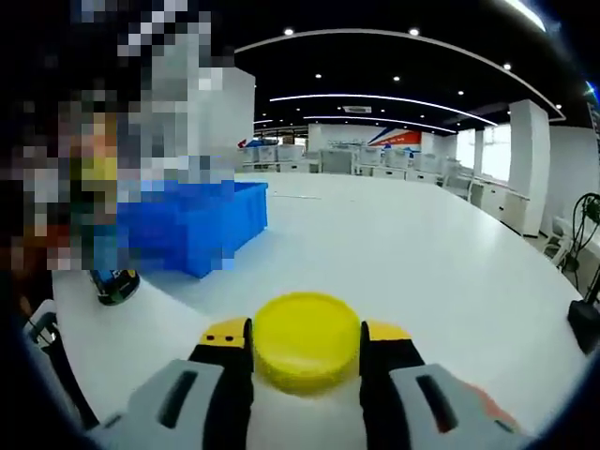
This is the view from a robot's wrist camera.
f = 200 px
Query: Work out whether the point at (x=385, y=136) or the round yellow lid at (x=307, y=339) is the more distant one.
Result: The point at (x=385, y=136)
Query: Please tell me the depth of the blue box at (x=192, y=225) as seen from the camera. A rough figure will do.
Result: 158 millimeters
Query: Distance from the blue box at (x=192, y=225) to the round yellow lid at (x=307, y=339)? A rough figure will do.
Result: 139 millimeters
Query: please estimate depth for the table at (x=404, y=254)
A rough figure will do.
Result: 237 millimeters
Query: What's the distance to the point at (x=262, y=284) from the camera position? A rough figure will do.
Result: 184 millimeters
Query: Give the 3D distance separating the point at (x=365, y=348) and the table at (x=404, y=254). A rough figure will do.
Result: 186 millimeters
Query: The point at (x=262, y=284) is how far from the point at (x=385, y=136)? A rough figure will do.
Result: 6334 millimeters
Query: Which one's further back, the point at (x=340, y=154) or the point at (x=387, y=266)?
Result: The point at (x=340, y=154)
